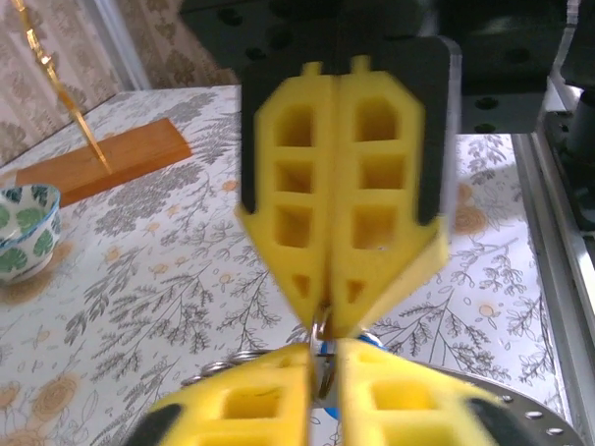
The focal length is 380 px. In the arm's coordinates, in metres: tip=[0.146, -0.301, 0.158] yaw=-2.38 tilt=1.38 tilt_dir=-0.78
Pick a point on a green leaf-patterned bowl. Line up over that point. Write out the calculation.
Green leaf-patterned bowl: at (29, 208)
Spot straight below the gripper: (324, 359)
Gap right in the picture ≈ -0.319 m
Gap up in the picture ≈ 0.267 m
Picture right, in the arm's axes = (cos(yaw), sin(yaw)) = (cos(-2.38), sin(-2.38)) = (-0.724, -0.690)
Picture up, in the arm's axes = (-sin(yaw), cos(yaw)) = (0.690, -0.724)
Move = gap right · picture right + gap up · picture up = -0.319 · (-0.724, -0.690) + 0.267 · (0.690, -0.724) = (0.415, 0.027) m
Target = tip + move = (0.146, -0.301) + (0.415, 0.027) = (0.561, -0.274) m
Length of the move = √(0.415² + 0.027²) = 0.416 m
Lined up before the move (within 0.02 m)? 0.416 ≥ 0.02, so no
